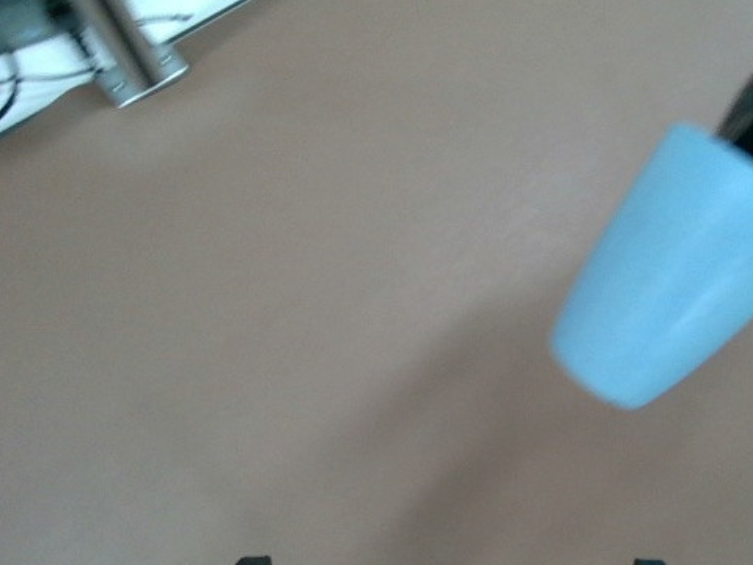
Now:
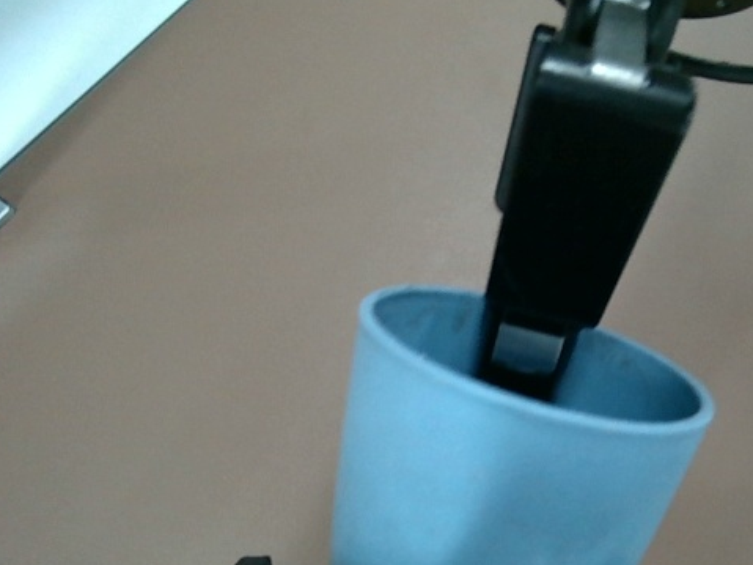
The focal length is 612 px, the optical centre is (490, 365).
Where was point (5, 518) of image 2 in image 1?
[130, 323]
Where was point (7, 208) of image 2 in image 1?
[186, 66]
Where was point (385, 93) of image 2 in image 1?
[520, 57]
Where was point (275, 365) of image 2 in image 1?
[376, 260]
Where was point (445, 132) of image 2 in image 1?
[561, 105]
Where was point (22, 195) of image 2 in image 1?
[200, 59]
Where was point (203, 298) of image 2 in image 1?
[329, 187]
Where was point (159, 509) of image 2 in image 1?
[255, 351]
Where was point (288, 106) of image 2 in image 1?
[436, 45]
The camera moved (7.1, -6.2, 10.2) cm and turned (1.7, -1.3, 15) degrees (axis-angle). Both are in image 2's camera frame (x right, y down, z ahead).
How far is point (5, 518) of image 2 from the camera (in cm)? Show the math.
Match in image 1: (130, 323)
Lens distortion: small
With the camera's turn undone = (130, 323) rotated by (-1.7, 1.3, -15) degrees = (152, 433)
Disparity in x = 152 - 5 = 147 px
Pixels from centre = 152 - 490 = -338 px
Depth = (focal length · move right - pixels from centre · move ahead) / disparity = (612 · 7.1 - (-338) · 10.2) / 147 = (4345.2 - (-3447.6)) / 147 = 7792.8 / 147 = 53.0 cm
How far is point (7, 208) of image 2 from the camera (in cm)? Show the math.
Match in image 1: (186, 66)
Lens distortion: small
With the camera's turn undone = (186, 66) rotated by (-1.7, 1.3, -15) degrees = (144, 176)
Disparity in x = 144 - 7 = 137 px
Pixels from centre = 144 - 490 = -346 px
Depth = (focal length · move right - pixels from centre · move ahead) / disparity = (612 · 7.1 - (-346) · 10.2) / 137 = (4345.2 - (-3529.2)) / 137 = 7874.4 / 137 = 57.5 cm
